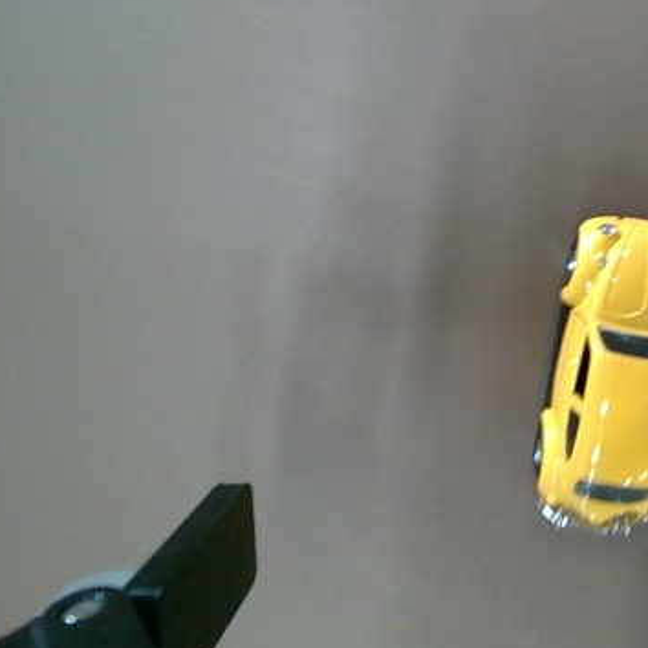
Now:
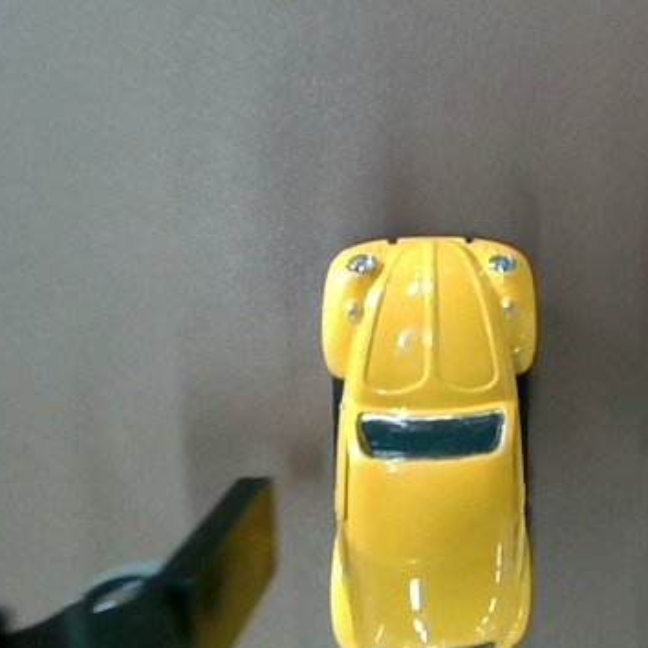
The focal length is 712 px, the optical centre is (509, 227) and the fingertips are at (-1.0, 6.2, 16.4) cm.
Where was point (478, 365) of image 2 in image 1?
out of view
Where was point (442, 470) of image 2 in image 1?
out of view
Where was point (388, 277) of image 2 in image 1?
[625, 242]
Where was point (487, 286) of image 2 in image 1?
out of view
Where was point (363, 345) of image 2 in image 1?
[605, 282]
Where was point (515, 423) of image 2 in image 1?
out of view
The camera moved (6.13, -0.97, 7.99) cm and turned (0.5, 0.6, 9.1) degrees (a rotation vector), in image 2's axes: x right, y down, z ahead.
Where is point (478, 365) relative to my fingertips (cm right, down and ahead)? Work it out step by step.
Match in image 1: out of view, so can't triangulate
Estimated depth ~ 14.8 cm
Right of the camera = (x - centre x) * depth / focal length = (478 - 509) * 14.8 / 712 = -0.6 cm
Down from the camera = (y - centre y) * depth / focal length = (365 - 227) * 14.8 / 712 = 2.9 cm
Offset = (right, down, depth) - fingertips = (-0.6, 2.9, 14.8) - (-1.0, 6.2, 16.4) = (0.4, -3.3, -1.6) cm
Between the fingers? no
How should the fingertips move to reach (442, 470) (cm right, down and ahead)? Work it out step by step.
Match in image 1: out of view, so can't triangulate
Estimated depth ~ 14.1 cm
Right of the camera = (x - centre x) * depth / focal length = (442 - 509) * 14.1 / 712 = -1.3 cm
Down from the camera = (y - centre y) * depth / focal length = (470 - 227) * 14.1 / 712 = 4.8 cm
Offset = (right, down, depth) - fingertips = (-1.3, 4.8, 14.1) - (-1.0, 6.2, 16.4) = (-0.3, -1.4, -2.3) cm
Between the fingers? maybe
